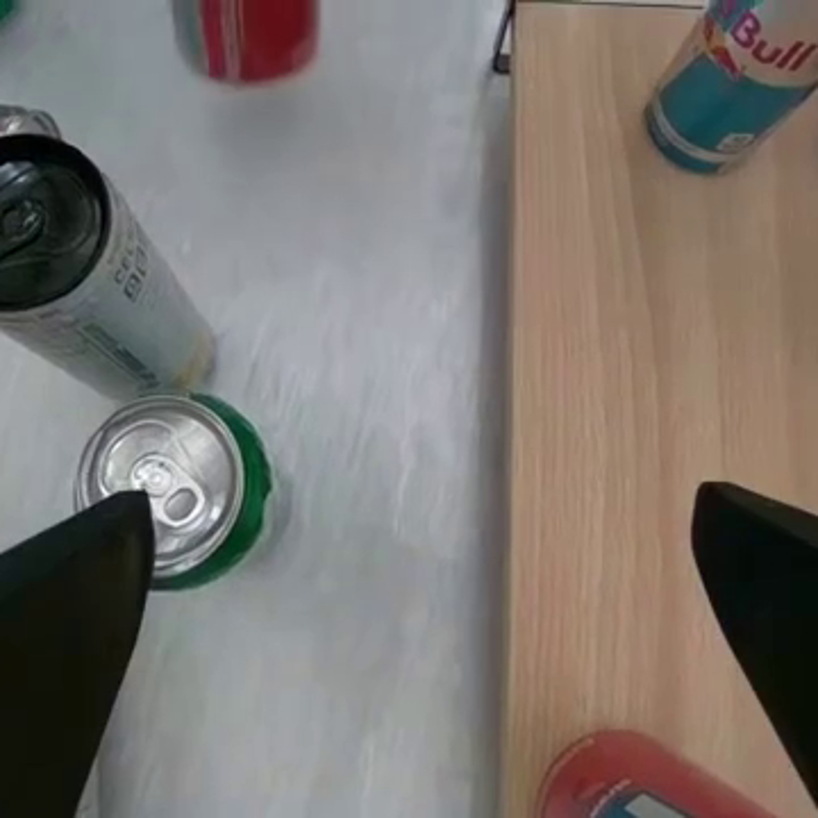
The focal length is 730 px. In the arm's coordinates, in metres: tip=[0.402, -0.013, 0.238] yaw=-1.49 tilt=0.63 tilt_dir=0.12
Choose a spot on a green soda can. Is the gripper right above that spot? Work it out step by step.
Green soda can: at (176, 451)
Going straight down, the gripper lands at: (391, 586)
Gap right in the image: about -0.069 m
Gap up in the image: about 0.037 m
Image right, in the arm's axes = (cos(yaw), sin(yaw)) = (cos(-1.49), sin(-1.49)) = (0.081, -0.997)
Image up, in the arm's axes = (-sin(yaw), cos(yaw)) = (0.997, 0.081)
Move = gap right * image right + gap up * image up = -0.069 * (0.081, -0.997) + 0.037 * (0.997, 0.081) = (0.031, 0.072) m
Goal = tip + move = (0.402, -0.013) + (0.031, 0.072) = (0.433, 0.059) m
Distance to move = sqrt(0.031^2 + 0.072^2) = 0.078 m
Lined up (within 0.02 m)? 0.078 >= 0.02, so no
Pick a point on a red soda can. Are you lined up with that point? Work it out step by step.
Red soda can: at (246, 37)
Going straight down, the gripper lands at: (391, 586)
Gap right in the image: about -0.062 m
Gap up in the image: about 0.226 m
Image right, in the arm's axes = (cos(yaw), sin(yaw)) = (cos(-1.49), sin(-1.49)) = (0.081, -0.997)
Image up, in the arm's axes = (-sin(yaw), cos(yaw)) = (0.997, 0.081)
Move = gap right * image right + gap up * image up = -0.062 * (0.081, -0.997) + 0.226 * (0.997, 0.081) = (0.220, 0.080) m
Goal = tip + move = (0.402, -0.013) + (0.220, 0.080) = (0.622, 0.067) m
Distance to move = sqrt(0.220^2 + 0.080^2) = 0.234 m
Lined up (within 0.02 m)? 0.234 >= 0.02, so no
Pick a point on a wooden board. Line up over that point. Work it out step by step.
Wooden board: at (705, 371)
Going straight down, the gripper lands at: (391, 586)
Gap right in the image: about 0.136 m
Gap up in the image: about 0.088 m
Image right, in the arm's axes = (cos(yaw), sin(yaw)) = (cos(-1.49), sin(-1.49)) = (0.081, -0.997)
Image up, in the arm's axes = (-sin(yaw), cos(yaw)) = (0.997, 0.081)
Move = gap right * image right + gap up * image up = 0.136 * (0.081, -0.997) + 0.088 * (0.997, 0.081) = (0.099, -0.128) m
Goal = tip + move = (0.402, -0.013) + (0.099, -0.128) = (0.501, -0.141) m
Distance to move = sqrt(0.099^2 + (-0.128)^2) = 0.162 m
Already lined up (within 0.02 m)? 0.162 >= 0.02, so no
